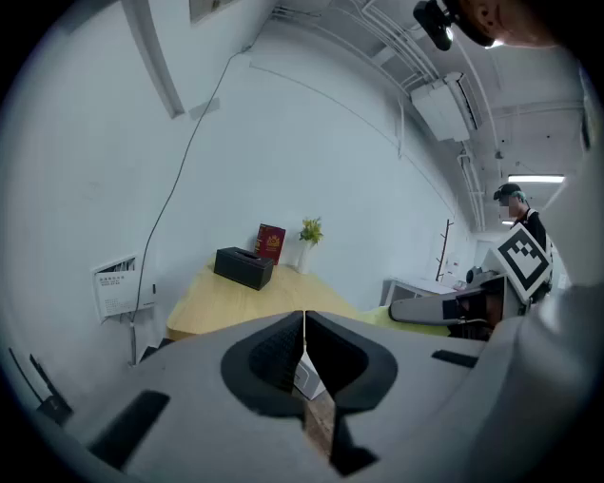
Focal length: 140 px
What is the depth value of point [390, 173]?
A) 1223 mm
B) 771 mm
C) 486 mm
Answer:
A)
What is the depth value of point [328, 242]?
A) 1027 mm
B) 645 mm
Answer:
A)
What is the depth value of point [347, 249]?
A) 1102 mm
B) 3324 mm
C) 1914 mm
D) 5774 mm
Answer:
A)
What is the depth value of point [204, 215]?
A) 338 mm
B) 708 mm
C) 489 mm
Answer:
B)
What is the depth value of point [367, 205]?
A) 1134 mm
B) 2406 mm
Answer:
A)
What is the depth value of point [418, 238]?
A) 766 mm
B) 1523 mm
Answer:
B)
